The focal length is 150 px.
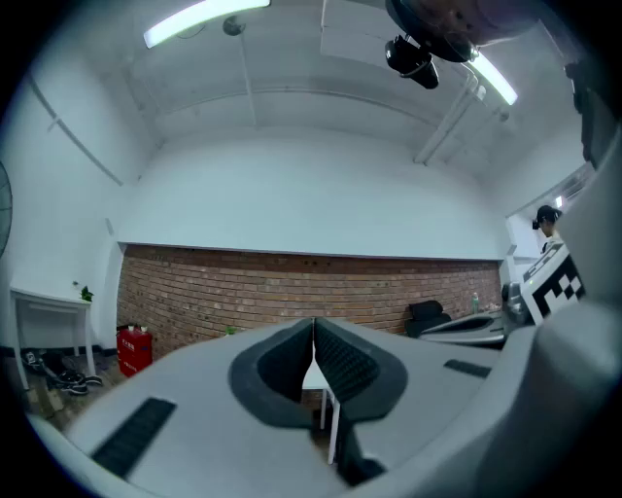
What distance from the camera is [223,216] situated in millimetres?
1102

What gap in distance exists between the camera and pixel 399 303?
1115mm

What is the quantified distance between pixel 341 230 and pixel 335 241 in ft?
0.38

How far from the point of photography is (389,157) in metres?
1.51

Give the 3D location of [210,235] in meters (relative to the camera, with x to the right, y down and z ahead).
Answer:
(-0.804, -0.087, 1.042)

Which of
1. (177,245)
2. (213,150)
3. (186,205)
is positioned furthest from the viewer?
(213,150)

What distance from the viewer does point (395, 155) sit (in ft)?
5.05

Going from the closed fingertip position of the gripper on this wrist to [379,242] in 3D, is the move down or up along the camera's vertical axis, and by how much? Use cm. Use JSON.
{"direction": "up", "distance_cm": 8.6}

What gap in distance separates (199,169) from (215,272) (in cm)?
113.4

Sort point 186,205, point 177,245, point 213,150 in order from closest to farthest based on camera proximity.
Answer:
point 177,245 → point 186,205 → point 213,150

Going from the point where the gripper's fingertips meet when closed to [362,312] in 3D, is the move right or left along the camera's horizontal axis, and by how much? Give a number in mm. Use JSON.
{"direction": "right", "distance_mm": 412}

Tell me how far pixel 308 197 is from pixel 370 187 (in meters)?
0.64

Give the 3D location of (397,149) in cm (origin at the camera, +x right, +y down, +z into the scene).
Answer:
(118.1, -131.9, 159.2)

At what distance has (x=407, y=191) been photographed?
4.471 ft

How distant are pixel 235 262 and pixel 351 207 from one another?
1.08 meters

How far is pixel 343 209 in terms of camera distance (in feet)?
3.96

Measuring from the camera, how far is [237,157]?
1321 millimetres

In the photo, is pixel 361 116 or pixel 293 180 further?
pixel 361 116

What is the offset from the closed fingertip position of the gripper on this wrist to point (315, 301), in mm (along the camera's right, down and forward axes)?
(29, 366, 978)

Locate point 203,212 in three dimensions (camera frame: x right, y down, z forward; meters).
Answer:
(-0.936, -0.300, 1.100)

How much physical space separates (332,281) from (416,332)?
2.439 ft

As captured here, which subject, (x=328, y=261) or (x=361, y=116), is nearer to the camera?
(x=328, y=261)

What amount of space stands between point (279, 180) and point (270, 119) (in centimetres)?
101.7

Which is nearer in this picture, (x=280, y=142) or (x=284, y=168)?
(x=284, y=168)

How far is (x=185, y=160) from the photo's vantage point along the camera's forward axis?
1290 millimetres

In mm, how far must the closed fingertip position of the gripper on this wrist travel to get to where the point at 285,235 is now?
1010

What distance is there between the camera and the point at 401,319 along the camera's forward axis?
107.3 cm
